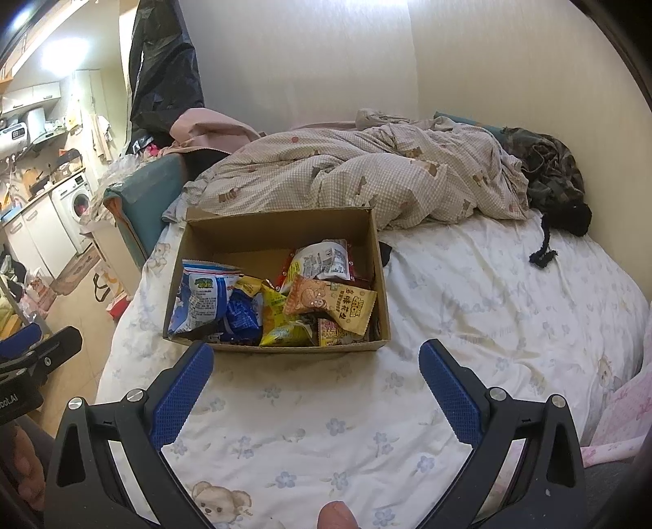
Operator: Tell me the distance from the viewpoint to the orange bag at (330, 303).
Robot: 30.3 cm.
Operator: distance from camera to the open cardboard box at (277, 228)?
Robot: 36.9 cm.
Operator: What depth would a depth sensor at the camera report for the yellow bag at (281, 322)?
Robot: 32.7 cm.
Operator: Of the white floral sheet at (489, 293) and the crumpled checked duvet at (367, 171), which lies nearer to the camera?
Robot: The white floral sheet.
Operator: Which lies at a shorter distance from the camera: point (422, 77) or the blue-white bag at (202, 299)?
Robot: The blue-white bag at (202, 299).
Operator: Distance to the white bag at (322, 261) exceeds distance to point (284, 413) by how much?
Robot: 6.8 cm.
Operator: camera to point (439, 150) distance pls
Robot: 56.5 cm.
